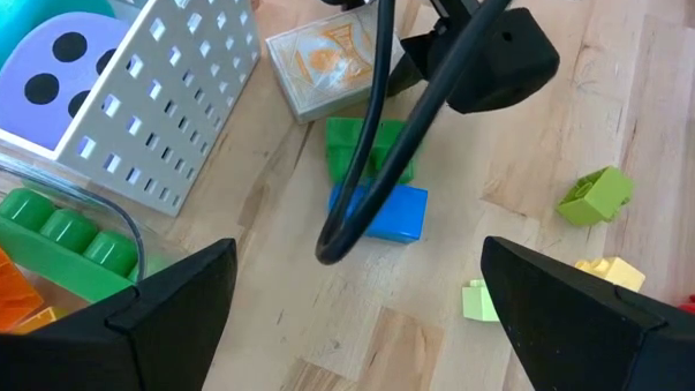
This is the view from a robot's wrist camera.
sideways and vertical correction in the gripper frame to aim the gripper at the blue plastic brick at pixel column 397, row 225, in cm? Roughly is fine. Right by 3 centimeters / down by 4 centimeters.
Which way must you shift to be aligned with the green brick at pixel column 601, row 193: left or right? Right.
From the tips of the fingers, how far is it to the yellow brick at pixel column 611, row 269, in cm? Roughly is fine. 20 centimeters.
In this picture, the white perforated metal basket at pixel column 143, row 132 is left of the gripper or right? Left.
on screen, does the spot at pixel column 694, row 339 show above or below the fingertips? Below.
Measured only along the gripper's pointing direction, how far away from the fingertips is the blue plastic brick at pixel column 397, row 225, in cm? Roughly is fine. 11 centimeters.
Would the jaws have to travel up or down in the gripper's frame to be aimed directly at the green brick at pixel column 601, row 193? Down.
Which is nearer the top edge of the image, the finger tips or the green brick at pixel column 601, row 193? The green brick at pixel column 601, row 193.
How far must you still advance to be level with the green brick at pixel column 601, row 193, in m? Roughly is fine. 0.12 meters.
